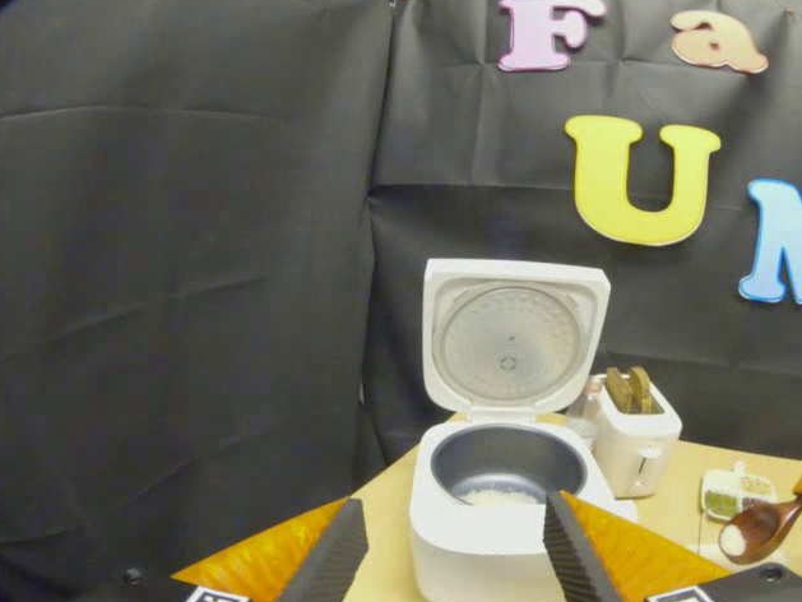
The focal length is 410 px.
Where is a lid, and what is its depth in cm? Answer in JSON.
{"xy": [513, 318], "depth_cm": 56.7}
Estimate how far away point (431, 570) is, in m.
0.356
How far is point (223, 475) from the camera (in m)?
0.764
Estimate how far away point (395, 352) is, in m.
1.203
